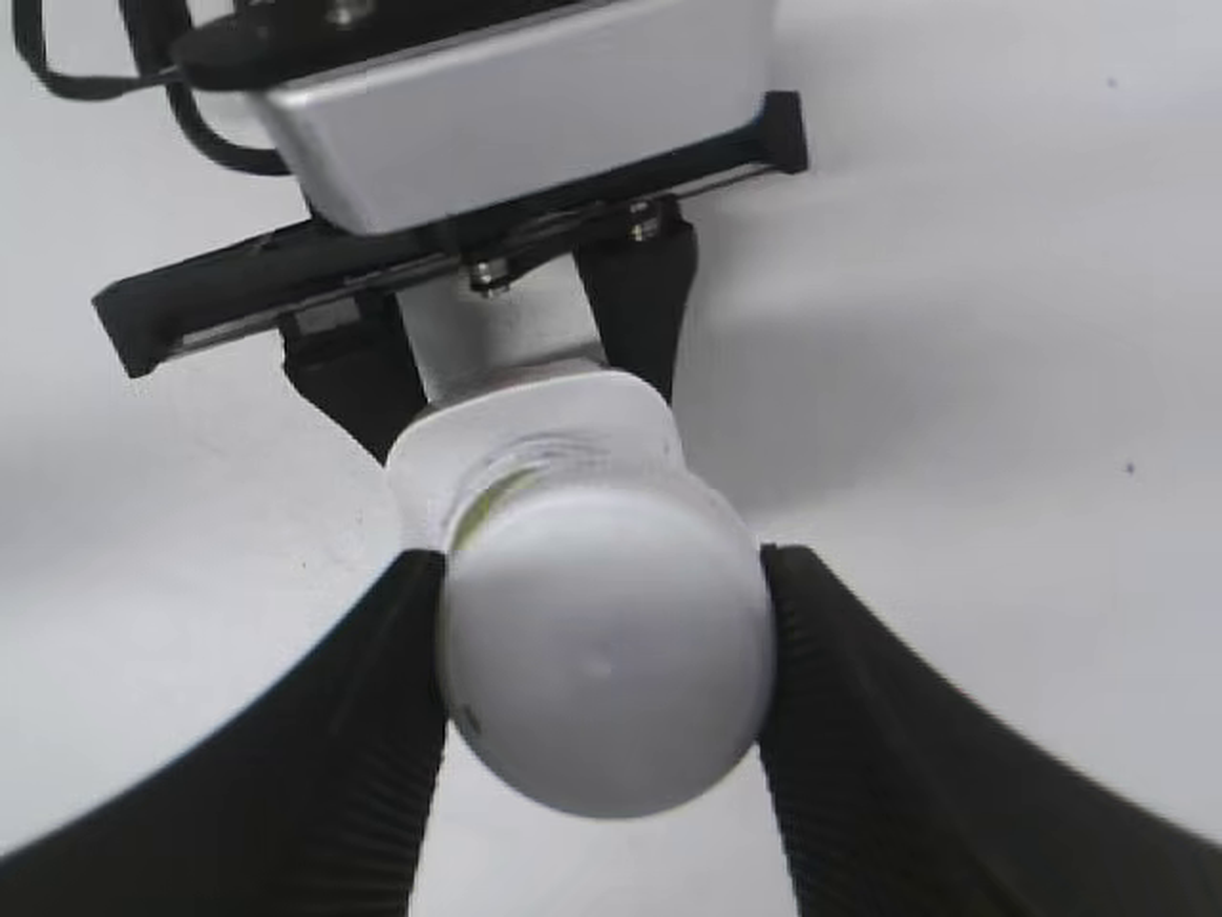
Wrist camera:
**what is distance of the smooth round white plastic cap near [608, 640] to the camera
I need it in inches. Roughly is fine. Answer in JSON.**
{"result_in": 4}

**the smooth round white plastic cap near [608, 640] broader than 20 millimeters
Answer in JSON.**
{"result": true}

